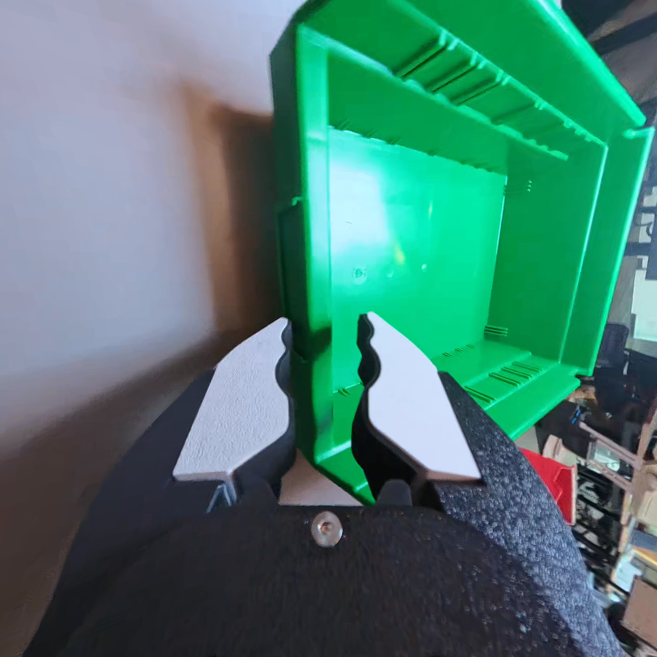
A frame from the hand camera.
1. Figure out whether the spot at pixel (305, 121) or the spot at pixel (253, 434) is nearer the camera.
the spot at pixel (253, 434)
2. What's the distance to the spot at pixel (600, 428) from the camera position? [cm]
It's 284 cm away.
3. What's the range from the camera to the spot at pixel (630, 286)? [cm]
402 cm from the camera.
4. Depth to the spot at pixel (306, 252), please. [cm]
Close to 12 cm.
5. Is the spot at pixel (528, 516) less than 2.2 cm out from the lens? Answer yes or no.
no
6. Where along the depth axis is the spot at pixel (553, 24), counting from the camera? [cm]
Approximately 11 cm.
